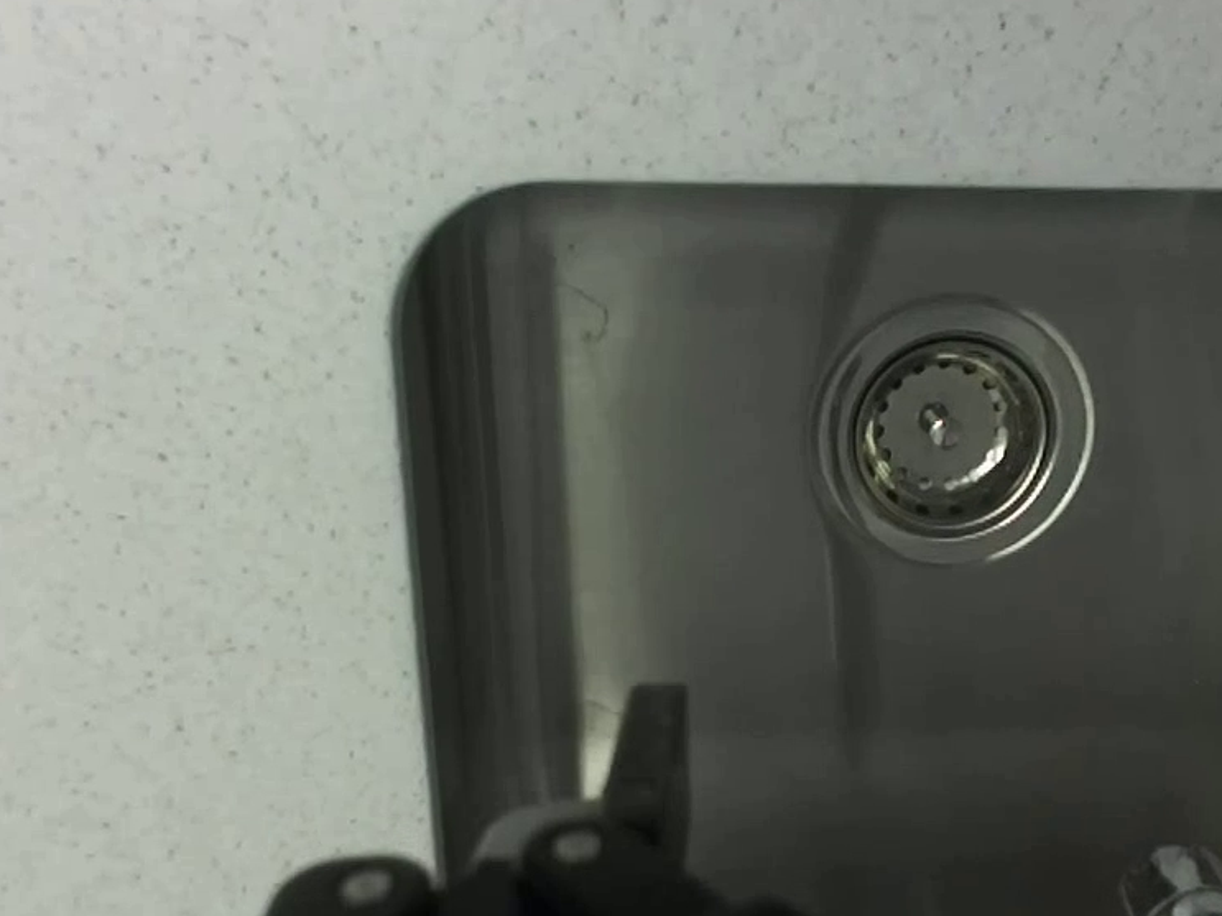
<question>How wide is the drain @ (954, 392), so I know how far to open the claw?</question>
<answer>Around 11.7cm across.</answer>
<question>What's the distance to the drain @ (954, 392) from the camera position?</question>
<answer>The depth is 51.7cm.</answer>
